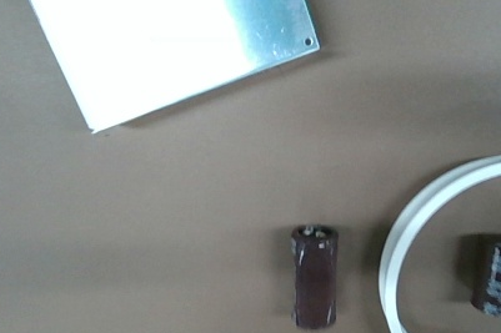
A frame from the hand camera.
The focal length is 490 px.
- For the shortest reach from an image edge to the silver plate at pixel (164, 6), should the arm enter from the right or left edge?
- left
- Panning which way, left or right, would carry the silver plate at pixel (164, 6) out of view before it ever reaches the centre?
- right
